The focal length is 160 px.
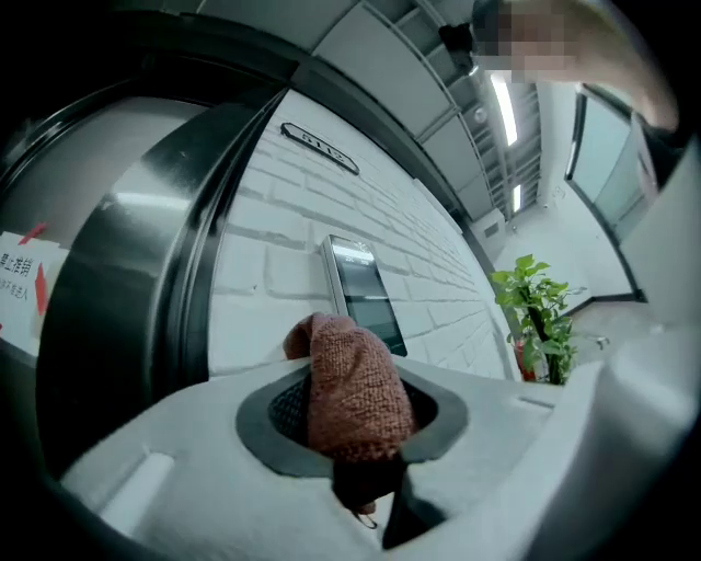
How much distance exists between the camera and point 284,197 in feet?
0.692

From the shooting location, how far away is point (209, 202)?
113 millimetres

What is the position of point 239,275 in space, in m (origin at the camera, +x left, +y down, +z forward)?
(0.098, -0.002, 0.128)

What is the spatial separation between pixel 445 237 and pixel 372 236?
97.4cm

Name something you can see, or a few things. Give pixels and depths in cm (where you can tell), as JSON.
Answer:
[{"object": "cloth", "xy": [356, 384]}, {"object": "keypad", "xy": [360, 290], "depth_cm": 17.8}, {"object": "potted plant", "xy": [536, 319]}]

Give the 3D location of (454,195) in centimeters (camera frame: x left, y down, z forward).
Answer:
(-188.4, -152.7, 258.0)

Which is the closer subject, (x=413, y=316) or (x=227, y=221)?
(x=227, y=221)

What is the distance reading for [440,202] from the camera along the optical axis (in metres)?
2.843

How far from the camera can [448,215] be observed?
2.132 metres

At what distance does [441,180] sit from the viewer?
2.279m

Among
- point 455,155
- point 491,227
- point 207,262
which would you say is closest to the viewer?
point 207,262

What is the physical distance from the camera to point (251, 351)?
107 mm

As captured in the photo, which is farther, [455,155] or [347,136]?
[455,155]

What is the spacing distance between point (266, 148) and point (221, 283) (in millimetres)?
284

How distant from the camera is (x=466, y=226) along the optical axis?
3.138 m

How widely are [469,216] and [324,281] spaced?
4.016 metres

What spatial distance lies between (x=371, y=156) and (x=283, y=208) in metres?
0.975

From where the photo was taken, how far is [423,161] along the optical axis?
1956 millimetres
